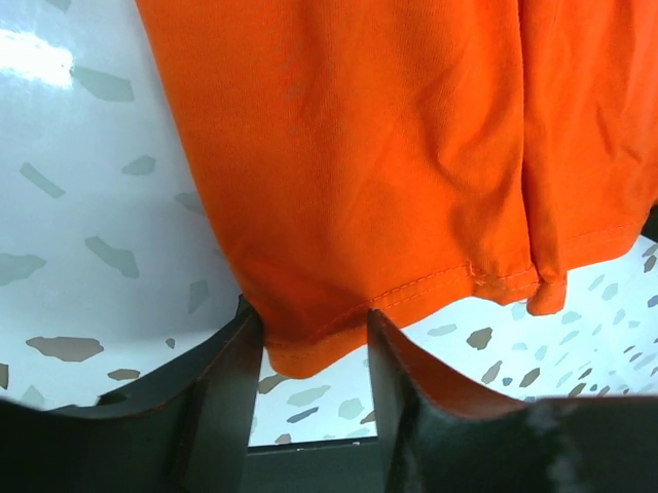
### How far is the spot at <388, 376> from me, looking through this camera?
roughly 89 mm

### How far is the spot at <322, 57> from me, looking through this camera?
roughly 102 mm

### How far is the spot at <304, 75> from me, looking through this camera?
roughly 104 mm

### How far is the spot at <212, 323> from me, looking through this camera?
roughly 147 mm

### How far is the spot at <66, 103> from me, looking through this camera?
roughly 94 mm

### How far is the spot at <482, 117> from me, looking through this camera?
roughly 126 mm

